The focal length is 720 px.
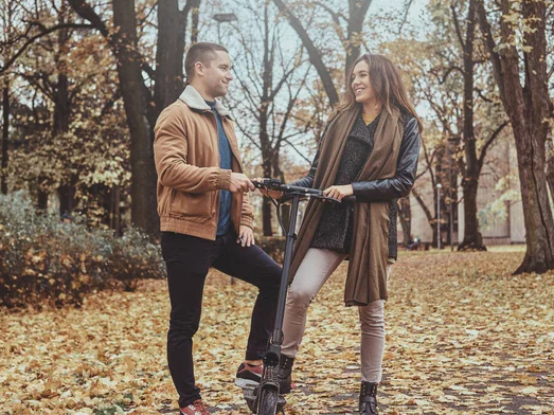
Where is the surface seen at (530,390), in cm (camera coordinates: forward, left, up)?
(519, -182, -132)

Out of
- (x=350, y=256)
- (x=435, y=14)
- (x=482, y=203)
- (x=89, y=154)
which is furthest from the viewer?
(x=482, y=203)

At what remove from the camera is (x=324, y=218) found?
14.1 ft

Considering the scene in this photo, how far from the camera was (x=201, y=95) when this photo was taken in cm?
438

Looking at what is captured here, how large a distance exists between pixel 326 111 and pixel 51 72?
34.4 feet

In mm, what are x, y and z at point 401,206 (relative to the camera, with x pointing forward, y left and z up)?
(45043, -7818, 34)

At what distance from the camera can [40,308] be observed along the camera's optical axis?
11512 millimetres

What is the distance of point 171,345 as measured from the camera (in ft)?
13.7

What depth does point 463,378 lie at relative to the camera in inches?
228

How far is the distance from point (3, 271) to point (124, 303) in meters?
2.18

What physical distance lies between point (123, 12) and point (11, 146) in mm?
18177

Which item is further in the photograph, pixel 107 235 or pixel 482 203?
pixel 482 203

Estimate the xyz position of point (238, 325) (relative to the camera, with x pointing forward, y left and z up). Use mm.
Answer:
(9930, 523, -1621)

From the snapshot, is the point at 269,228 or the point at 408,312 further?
the point at 269,228

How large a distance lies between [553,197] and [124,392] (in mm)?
24924

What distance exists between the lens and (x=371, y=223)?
416cm

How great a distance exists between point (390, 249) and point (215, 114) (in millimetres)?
1337

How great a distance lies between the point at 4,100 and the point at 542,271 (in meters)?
22.2

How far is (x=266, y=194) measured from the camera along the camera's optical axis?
14.0ft

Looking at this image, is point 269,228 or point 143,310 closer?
point 143,310

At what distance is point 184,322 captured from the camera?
13.7 feet

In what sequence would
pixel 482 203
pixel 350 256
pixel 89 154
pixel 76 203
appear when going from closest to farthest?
1. pixel 350 256
2. pixel 89 154
3. pixel 76 203
4. pixel 482 203

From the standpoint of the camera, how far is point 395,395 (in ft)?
17.1
